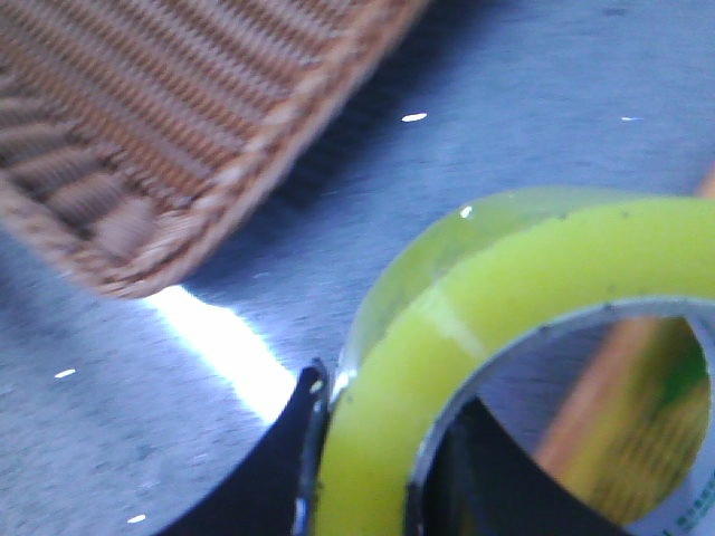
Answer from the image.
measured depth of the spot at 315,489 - 85 millimetres
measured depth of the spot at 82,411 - 281 millimetres
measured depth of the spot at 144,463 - 275 millimetres
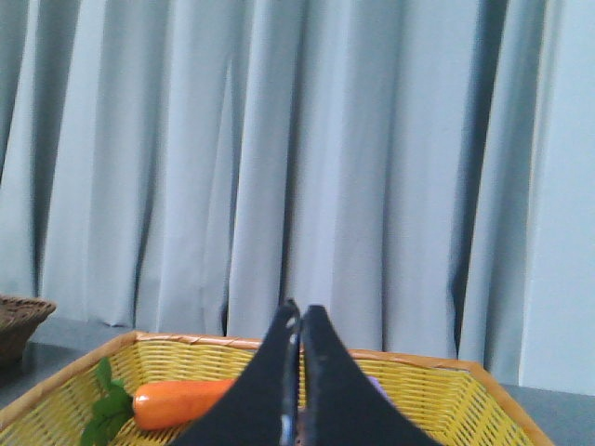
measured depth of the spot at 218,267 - 692 millimetres
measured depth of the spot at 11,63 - 767 millimetres
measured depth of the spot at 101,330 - 721 millimetres
